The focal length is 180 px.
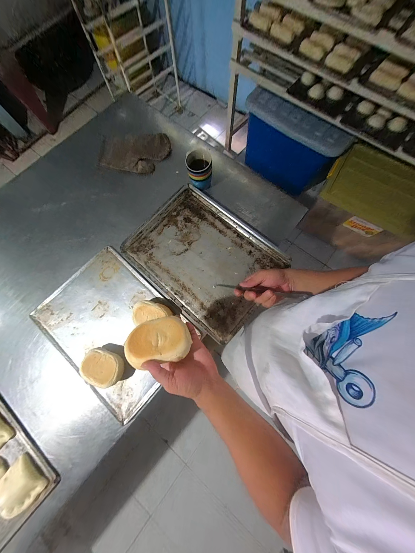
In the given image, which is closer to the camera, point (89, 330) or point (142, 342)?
point (142, 342)

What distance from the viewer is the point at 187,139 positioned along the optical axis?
0.75 meters

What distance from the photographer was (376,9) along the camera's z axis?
73.4 centimetres

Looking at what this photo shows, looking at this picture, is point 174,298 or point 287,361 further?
point 174,298

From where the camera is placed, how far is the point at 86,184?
0.68m

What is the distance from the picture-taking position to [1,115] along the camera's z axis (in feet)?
5.45

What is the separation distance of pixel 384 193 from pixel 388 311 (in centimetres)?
133.3

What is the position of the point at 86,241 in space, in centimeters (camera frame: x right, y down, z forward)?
(-42.6, -12.5, 61.8)

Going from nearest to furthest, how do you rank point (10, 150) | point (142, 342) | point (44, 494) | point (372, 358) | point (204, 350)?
1. point (372, 358)
2. point (142, 342)
3. point (204, 350)
4. point (44, 494)
5. point (10, 150)

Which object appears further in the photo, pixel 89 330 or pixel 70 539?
pixel 70 539

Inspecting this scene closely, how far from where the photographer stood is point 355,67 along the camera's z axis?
2.637 ft

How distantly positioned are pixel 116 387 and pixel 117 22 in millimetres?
2642

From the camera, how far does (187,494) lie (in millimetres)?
1034

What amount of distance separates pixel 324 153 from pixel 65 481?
1.90 metres

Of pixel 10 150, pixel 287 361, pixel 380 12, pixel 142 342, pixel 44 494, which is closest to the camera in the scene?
pixel 287 361

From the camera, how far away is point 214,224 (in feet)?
1.97

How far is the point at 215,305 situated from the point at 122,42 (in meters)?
2.51

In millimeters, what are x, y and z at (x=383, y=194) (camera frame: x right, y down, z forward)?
(1060, -497, 1058)

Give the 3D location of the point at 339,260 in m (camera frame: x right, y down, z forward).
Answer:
(1.057, -0.130, 1.405)

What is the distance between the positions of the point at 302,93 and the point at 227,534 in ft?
8.52

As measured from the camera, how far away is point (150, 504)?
1011 mm

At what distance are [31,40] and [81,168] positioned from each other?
2.04 metres

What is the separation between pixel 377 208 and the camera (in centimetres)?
109.5
